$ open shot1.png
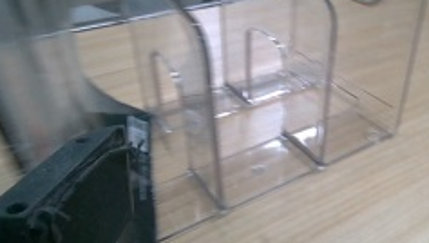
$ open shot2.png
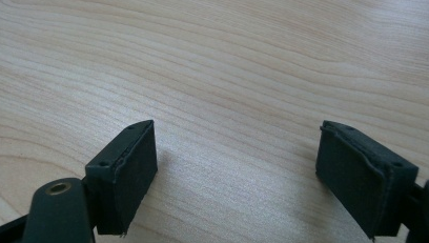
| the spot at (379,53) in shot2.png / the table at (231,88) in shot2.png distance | 3.7 inches |
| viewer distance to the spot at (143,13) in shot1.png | 10.4 inches |
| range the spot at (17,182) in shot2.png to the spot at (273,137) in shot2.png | 4.6 inches |
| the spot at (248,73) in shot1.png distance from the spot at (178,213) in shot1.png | 5.7 inches |
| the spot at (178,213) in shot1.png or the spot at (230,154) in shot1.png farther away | The spot at (230,154) in shot1.png |
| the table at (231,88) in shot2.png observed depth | 4.9 inches |
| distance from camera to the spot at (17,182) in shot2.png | 3.9 inches |
